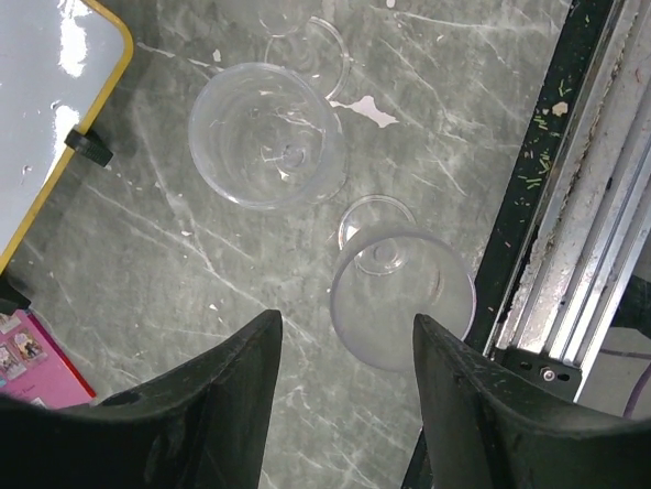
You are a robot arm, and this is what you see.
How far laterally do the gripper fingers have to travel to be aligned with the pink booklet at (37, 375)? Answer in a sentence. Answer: The lateral move that lines the hand up with the pink booklet at (37, 375) is 28.4cm to the left.
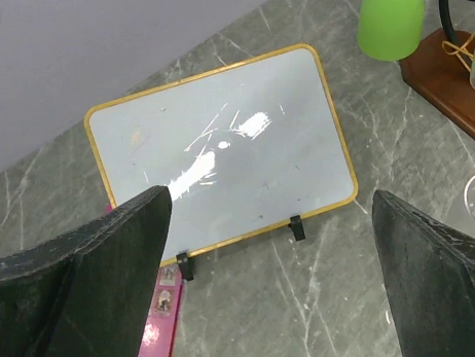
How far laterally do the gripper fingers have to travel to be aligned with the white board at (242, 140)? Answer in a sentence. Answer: The lateral move that lines the hand up with the white board at (242, 140) is 4.5cm to the left.
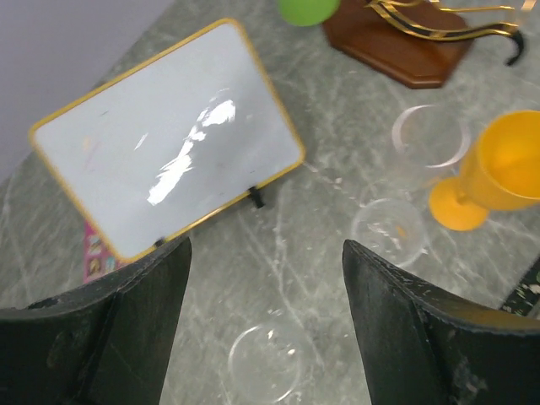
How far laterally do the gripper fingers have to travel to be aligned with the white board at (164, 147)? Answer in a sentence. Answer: The lateral move that lines the hand up with the white board at (164, 147) is 14.1cm to the left.
